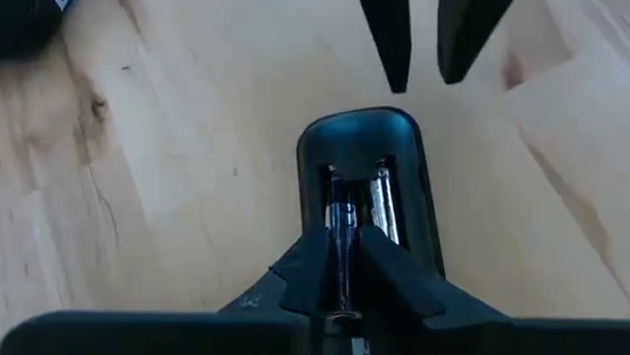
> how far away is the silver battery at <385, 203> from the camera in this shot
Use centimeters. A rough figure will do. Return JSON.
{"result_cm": 11}
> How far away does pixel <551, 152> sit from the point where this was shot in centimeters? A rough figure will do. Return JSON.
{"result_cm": 12}
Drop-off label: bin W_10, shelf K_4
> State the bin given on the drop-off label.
Bin W_10
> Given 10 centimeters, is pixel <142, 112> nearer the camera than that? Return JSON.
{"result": false}
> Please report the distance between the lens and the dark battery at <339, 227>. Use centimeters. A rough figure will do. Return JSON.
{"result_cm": 10}
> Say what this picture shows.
A dark gripper is positioned over a black case holding shiny cylinders that look like batteries, on a light wooden surface.
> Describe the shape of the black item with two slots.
It is a long rectangle with rounded corners.
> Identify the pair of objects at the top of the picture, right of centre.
They are two dark, tapered prongs, which look like gripper fingertips.
